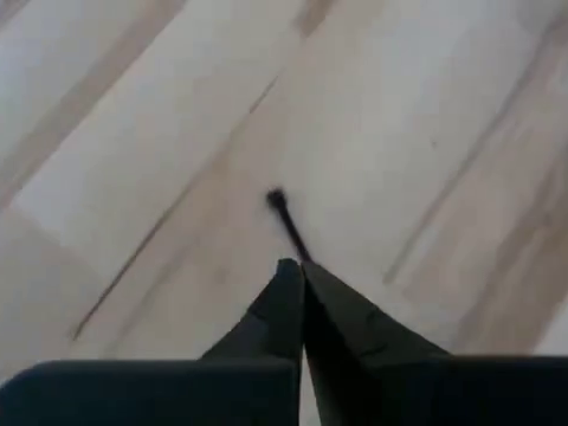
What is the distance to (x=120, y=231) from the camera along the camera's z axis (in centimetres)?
13.3

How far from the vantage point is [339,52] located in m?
0.149

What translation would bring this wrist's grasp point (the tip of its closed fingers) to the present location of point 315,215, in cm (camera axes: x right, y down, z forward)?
(0.6, -1.8, 3.2)

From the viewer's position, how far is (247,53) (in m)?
0.145

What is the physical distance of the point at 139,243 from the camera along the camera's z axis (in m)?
0.133

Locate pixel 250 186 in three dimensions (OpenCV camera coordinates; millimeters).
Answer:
(-13, -10, 140)

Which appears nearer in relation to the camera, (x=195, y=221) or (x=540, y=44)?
(x=195, y=221)

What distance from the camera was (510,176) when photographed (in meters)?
0.151

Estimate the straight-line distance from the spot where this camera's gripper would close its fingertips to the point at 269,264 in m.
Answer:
0.030

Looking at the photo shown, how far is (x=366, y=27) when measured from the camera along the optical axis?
0.151 meters

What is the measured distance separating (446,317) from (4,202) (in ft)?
0.541

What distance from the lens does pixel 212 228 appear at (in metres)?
0.137

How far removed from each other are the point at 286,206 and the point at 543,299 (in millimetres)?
104

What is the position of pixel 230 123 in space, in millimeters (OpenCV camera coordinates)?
(-20, -33, 141)

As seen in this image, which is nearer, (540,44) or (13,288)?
(13,288)

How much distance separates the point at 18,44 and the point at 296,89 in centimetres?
10.4

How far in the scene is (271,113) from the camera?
14.3 cm

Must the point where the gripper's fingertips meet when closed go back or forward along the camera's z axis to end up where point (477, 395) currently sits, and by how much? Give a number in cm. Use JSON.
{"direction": "back", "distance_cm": 7.4}

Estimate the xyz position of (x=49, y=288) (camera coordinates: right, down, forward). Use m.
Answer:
(-0.082, 0.026, 0.129)

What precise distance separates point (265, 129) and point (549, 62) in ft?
0.390

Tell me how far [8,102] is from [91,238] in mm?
59

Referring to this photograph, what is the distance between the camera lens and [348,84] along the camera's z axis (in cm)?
14.8

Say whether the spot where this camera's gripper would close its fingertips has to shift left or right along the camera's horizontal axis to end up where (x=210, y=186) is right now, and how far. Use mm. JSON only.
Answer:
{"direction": "left", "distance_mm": 32}

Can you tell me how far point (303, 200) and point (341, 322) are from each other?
76 millimetres
